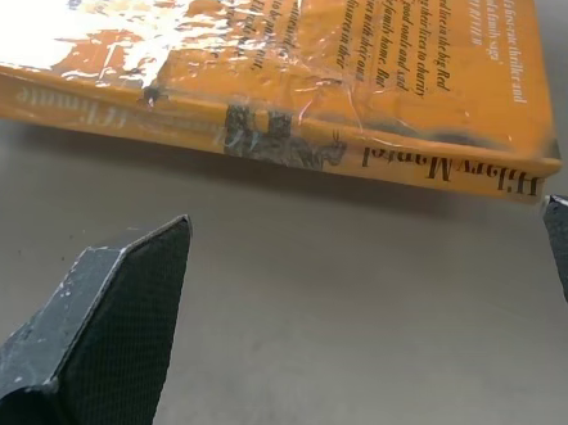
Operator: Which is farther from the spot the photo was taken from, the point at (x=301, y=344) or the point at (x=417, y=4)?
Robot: Looks like the point at (x=417, y=4).
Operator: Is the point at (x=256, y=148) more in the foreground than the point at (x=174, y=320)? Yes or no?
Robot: No.
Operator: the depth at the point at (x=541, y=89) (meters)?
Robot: 0.161m, roughly.
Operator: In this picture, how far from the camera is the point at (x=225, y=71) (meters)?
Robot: The camera is 0.151m from the point at (x=225, y=71).
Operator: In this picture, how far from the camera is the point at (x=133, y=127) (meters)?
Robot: That's 0.150m.
